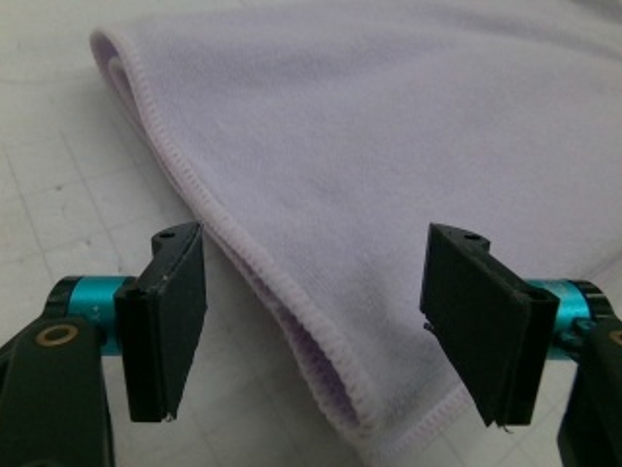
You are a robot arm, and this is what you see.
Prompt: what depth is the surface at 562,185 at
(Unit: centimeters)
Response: Maybe 20.4 centimeters.

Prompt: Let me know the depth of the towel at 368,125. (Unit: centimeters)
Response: I'd say 18.0 centimeters.

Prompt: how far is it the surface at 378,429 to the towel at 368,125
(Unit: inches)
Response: Approximately 4.9 inches.

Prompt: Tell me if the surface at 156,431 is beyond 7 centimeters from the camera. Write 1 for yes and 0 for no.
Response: 1

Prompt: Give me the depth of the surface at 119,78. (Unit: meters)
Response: Depth: 0.152 meters.

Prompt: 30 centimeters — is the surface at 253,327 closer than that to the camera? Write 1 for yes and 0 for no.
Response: 1

